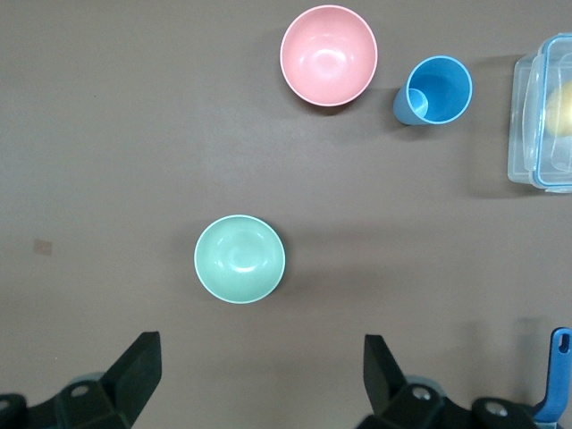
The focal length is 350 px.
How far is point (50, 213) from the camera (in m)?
0.56
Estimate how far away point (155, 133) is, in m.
0.55
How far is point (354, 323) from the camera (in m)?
0.58
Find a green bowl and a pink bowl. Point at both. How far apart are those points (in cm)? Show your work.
Green bowl: at (239, 252), depth ≈ 55.7 cm
Pink bowl: at (328, 49), depth ≈ 51.2 cm
Gap in the image plane ≈ 33.6 cm
Depth gap = 55.7 - 51.2 = 4.5 cm
Total distance = √(gap in the image plane² + depth gap²) = √(33.6² + 4.5²) = 33.9 cm
